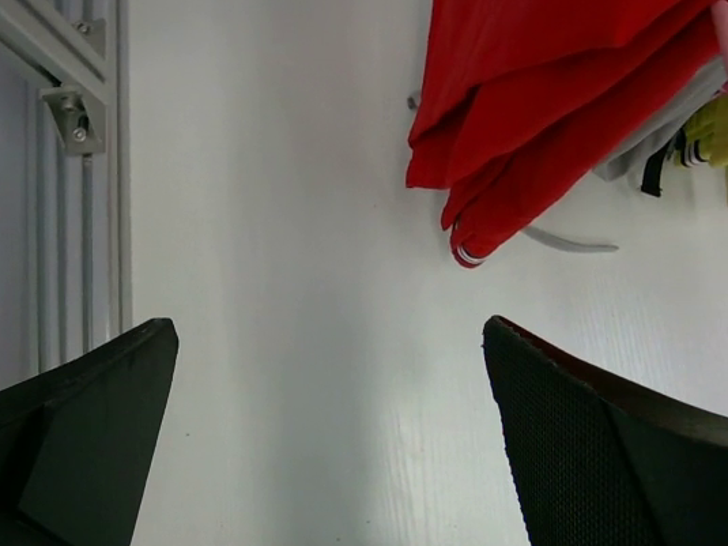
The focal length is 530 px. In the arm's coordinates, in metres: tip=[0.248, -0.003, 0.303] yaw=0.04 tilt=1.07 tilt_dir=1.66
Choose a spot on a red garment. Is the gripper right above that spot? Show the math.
Red garment: pixel (566, 37)
Going straight down, the gripper lands at: (360, 356)
Error right in the image ≈ 0.071 m
Error up in the image ≈ 0.082 m
Image right, in the arm's axes = (cos(yaw), sin(yaw)) = (cos(0.04), sin(0.04)) = (0.999, 0.040)
Image up, in the arm's axes = (-sin(yaw), cos(yaw)) = (-0.040, 0.999)
Move = error right × image right + error up × image up = 0.071 × (0.999, 0.040) + 0.082 × (-0.040, 0.999) = (0.068, 0.085) m
Goal = tip + move = (0.248, -0.003) + (0.068, 0.085) = (0.316, 0.082) m
Distance to move = √(0.068² + 0.085²) = 0.109 m
Lined up (within 0.02 m)? 0.109 ≥ 0.02, so no
